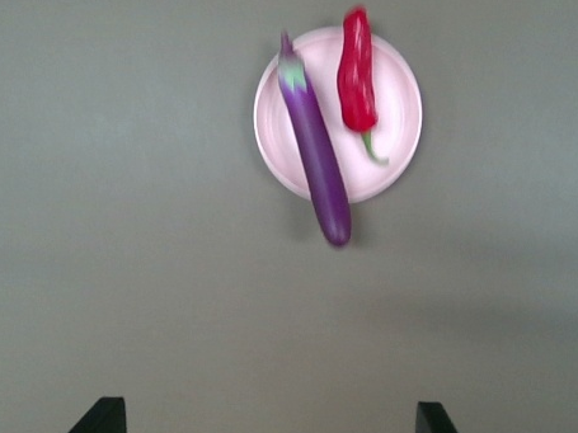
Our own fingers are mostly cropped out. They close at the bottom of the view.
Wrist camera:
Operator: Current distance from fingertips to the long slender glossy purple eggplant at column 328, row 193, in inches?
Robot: Approximately 16.2 in
